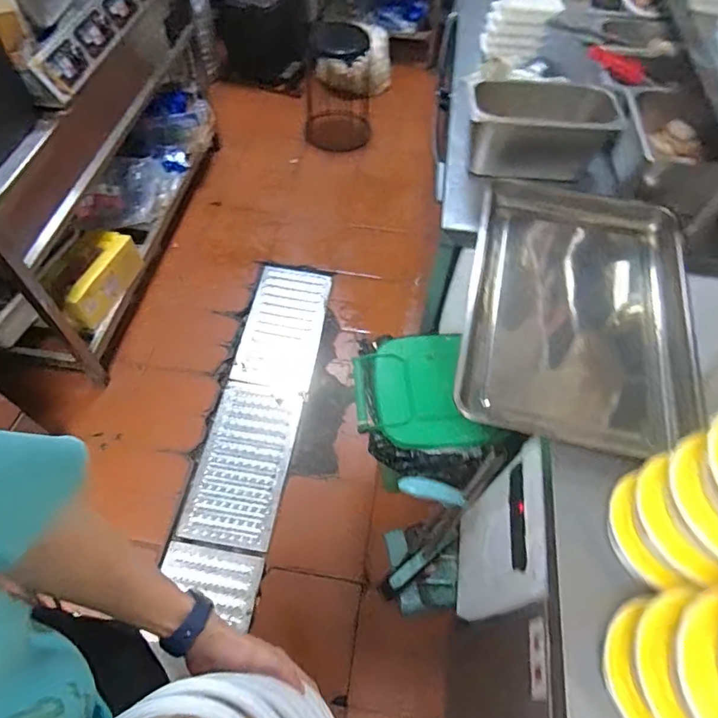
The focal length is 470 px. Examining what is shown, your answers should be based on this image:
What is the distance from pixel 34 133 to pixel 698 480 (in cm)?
157.1

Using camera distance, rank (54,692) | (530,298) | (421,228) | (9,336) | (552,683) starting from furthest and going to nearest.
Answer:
(421,228)
(530,298)
(9,336)
(552,683)
(54,692)

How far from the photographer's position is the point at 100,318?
163.9 cm

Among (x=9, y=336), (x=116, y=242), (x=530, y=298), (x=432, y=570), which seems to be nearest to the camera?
(x=432, y=570)

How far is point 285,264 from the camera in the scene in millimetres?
2107

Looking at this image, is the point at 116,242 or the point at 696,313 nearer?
the point at 696,313

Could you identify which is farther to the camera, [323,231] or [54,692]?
[323,231]

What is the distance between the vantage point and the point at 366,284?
6.584 feet

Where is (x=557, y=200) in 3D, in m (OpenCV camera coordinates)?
(0.428, -0.341, 1.064)

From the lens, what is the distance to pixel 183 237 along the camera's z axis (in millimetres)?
2103

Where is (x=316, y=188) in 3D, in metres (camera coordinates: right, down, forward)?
(-0.218, -0.841, 2.397)

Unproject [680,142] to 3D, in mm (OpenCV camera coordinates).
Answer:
(743, -500, 1156)

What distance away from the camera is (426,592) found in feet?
4.37

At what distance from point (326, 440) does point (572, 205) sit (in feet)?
3.33

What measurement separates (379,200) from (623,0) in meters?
1.14

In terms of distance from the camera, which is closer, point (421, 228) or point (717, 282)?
point (717, 282)

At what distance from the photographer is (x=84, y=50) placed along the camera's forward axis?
4.426ft

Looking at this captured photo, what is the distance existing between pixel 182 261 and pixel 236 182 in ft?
1.93

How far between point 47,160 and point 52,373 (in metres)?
0.69

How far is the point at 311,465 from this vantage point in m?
1.58

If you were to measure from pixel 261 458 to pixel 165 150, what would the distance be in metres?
1.42

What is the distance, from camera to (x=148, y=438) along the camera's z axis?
162.0 cm

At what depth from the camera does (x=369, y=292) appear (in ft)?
6.47
